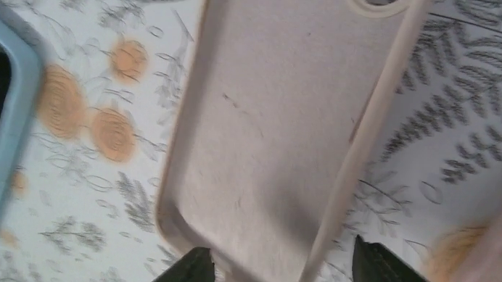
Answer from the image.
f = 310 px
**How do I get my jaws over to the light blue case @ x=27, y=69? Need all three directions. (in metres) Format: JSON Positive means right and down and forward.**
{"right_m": -0.136, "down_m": -0.042, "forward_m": 0.086}

